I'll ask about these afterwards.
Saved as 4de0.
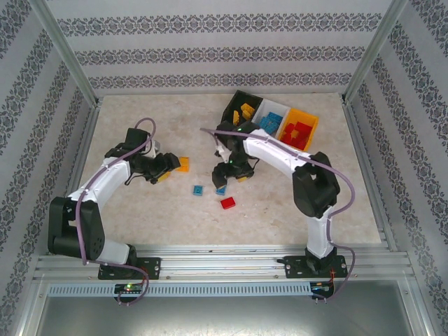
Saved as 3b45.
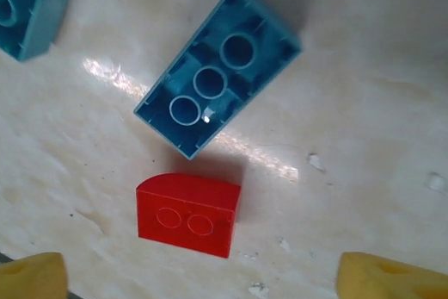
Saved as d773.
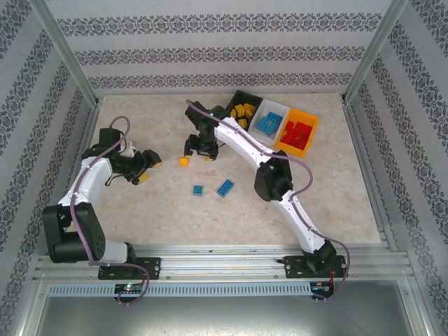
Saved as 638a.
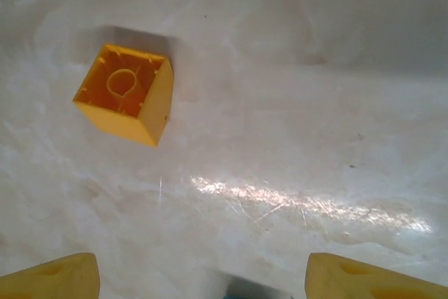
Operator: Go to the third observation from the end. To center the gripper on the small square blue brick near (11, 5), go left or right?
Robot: Left, judging by the image.
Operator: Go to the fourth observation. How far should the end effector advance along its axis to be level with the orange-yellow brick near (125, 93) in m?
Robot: 0.067 m.
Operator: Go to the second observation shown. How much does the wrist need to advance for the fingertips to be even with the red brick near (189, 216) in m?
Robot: Approx. 0.062 m.
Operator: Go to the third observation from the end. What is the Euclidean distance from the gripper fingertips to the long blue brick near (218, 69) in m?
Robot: Something like 0.069 m.
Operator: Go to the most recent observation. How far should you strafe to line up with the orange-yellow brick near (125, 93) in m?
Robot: 0.032 m to the left, approximately.
